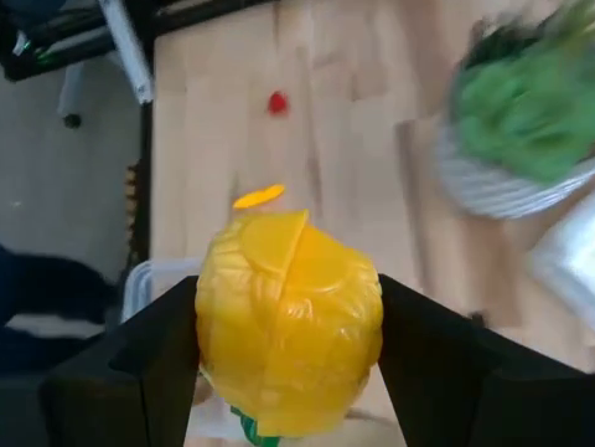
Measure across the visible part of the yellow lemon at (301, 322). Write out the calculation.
True size ~ 4.2 cm
Edge pixels: (198, 330), (382, 316)
Size in the image = sqrt((382 - 198)**2 + (330 - 316)**2) = 185 px
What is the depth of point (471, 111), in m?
0.289
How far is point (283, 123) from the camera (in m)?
0.507
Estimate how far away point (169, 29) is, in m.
0.603
